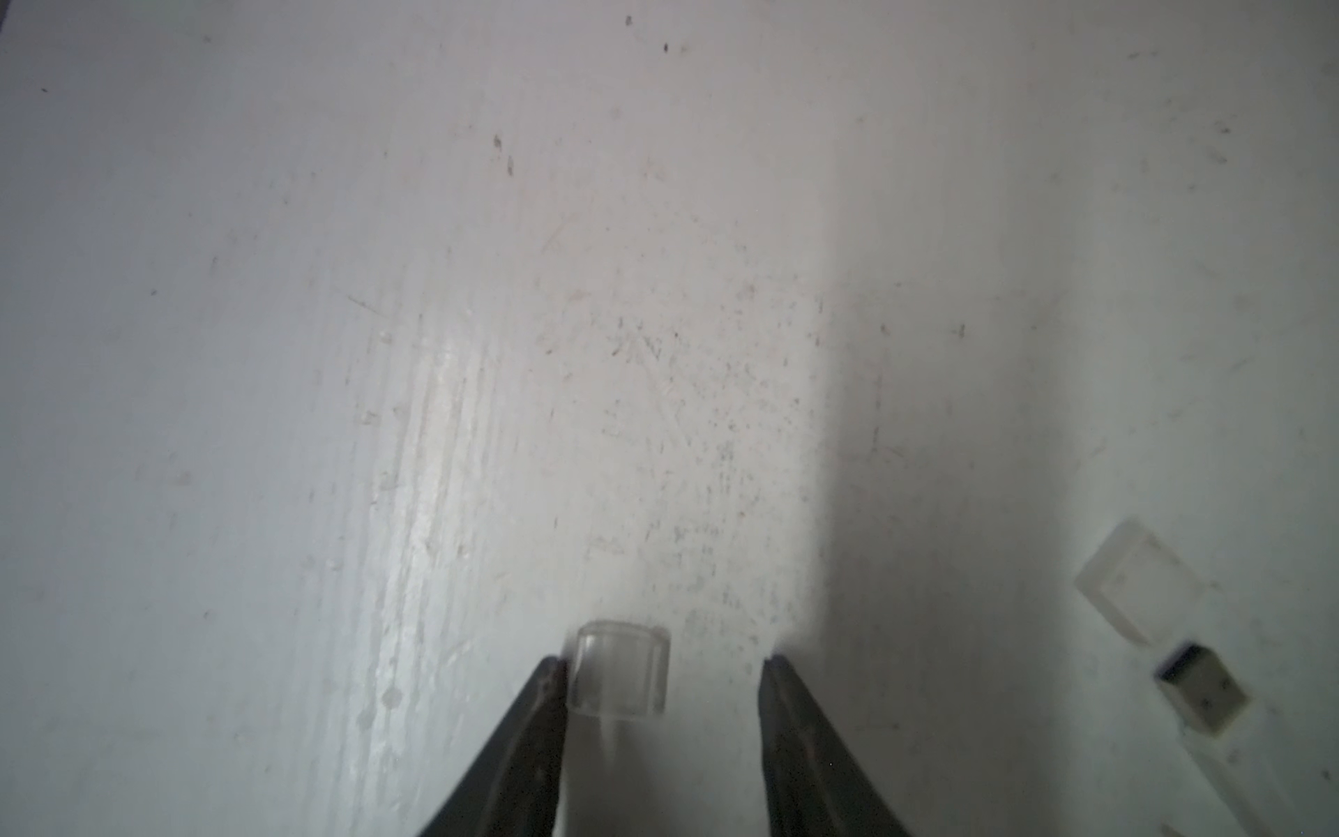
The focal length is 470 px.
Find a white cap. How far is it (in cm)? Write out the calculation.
Pixel: (1137, 586)
Endpoints: (1098, 549), (1183, 626)
Apparent size = √((1183 − 1098)² + (626 − 549)²) = 115 px
Real size ≈ 2.5 cm
Distance = focal length × real size ÷ apparent size = 470 × 2.5 ÷ 115 = 10.2 cm
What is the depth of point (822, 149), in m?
0.114
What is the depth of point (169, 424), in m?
0.099
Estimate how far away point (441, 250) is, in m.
0.106
